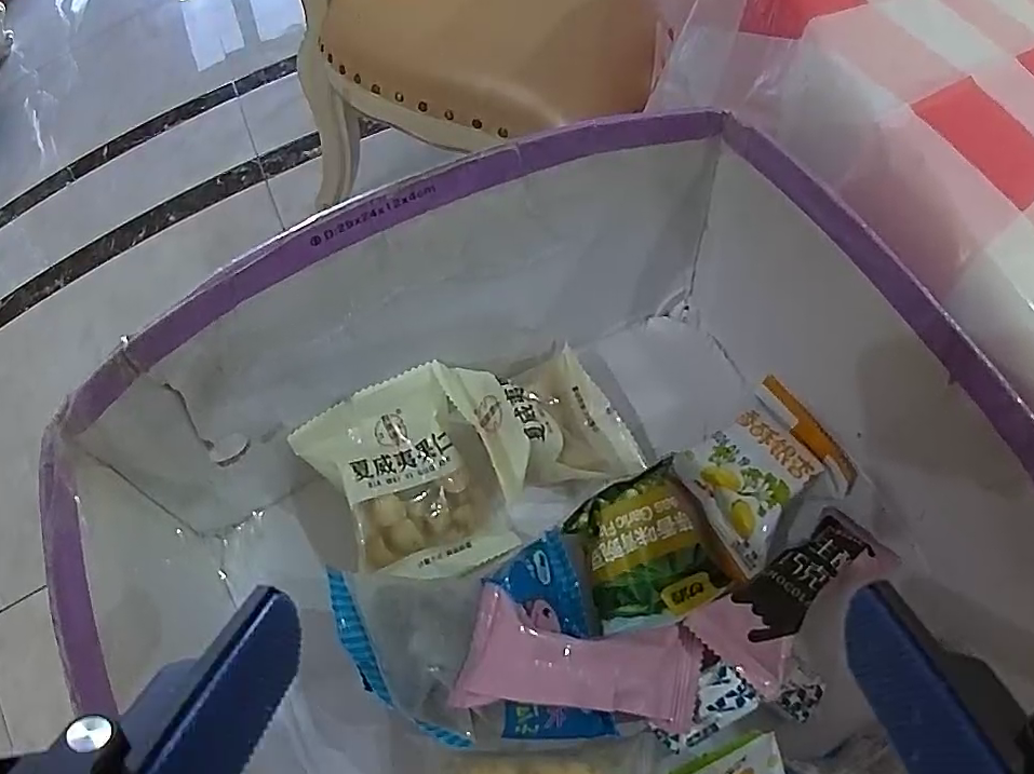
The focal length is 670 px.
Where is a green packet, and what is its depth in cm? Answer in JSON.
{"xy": [658, 565], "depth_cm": 23.8}
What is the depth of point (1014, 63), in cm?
23.1
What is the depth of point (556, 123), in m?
0.601
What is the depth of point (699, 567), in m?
0.238
